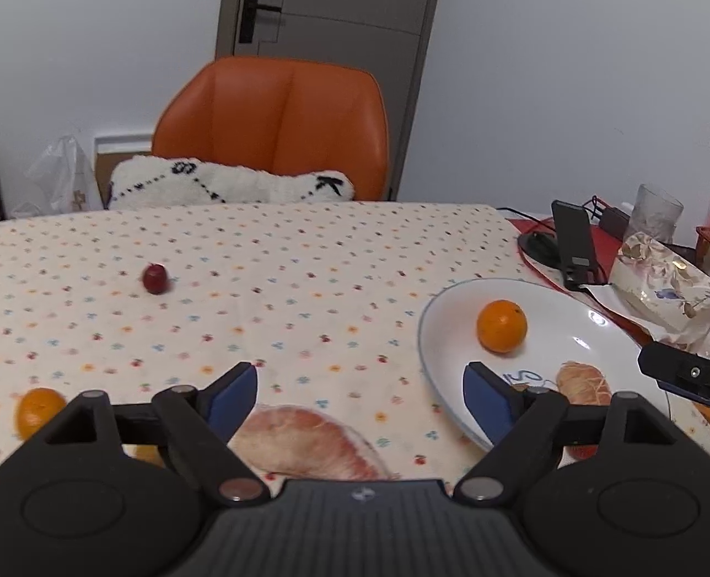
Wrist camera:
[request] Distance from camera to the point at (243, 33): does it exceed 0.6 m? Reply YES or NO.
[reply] YES.
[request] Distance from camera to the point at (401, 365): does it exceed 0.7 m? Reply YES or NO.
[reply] NO.
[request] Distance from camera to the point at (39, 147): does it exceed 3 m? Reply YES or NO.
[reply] NO.
